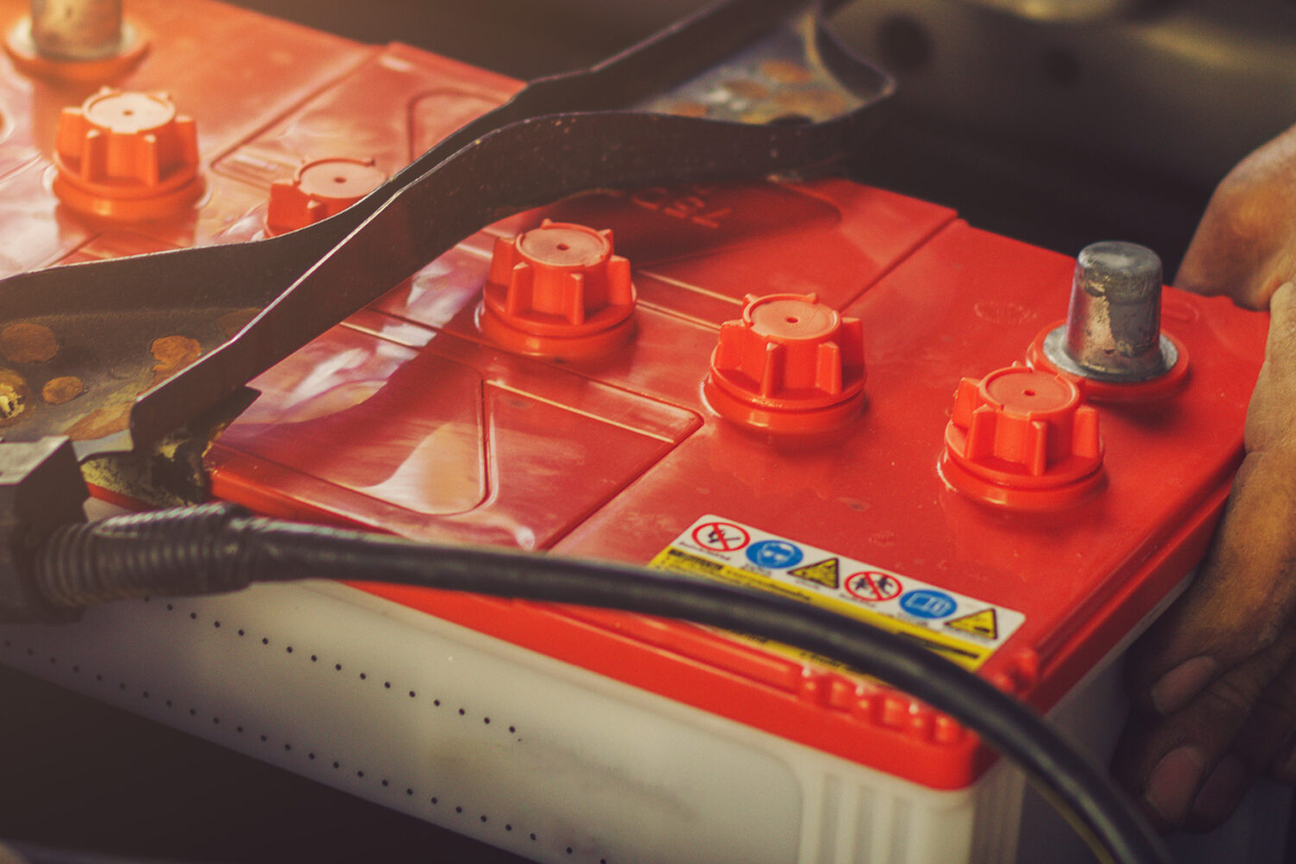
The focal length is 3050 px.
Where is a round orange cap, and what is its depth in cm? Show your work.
Position in the image: (1021, 439)
Edge pixels: (946, 430), (1099, 450)
Apparent size = sqrt((1099 - 946)^2 + (450 - 430)^2) = 154 px
Physical size ≈ 2.7 cm
Depth = focal length * physical size / apparent size = 3050 * 2.7 / 154 = 53.5 cm
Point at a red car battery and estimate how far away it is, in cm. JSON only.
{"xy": [466, 430], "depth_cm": 54.5}
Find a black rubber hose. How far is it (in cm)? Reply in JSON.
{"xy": [499, 571], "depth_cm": 46.8}
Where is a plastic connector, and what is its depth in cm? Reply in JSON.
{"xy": [1, 527], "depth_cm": 49.4}
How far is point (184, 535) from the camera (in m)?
0.477
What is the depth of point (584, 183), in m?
0.601
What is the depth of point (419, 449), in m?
0.539
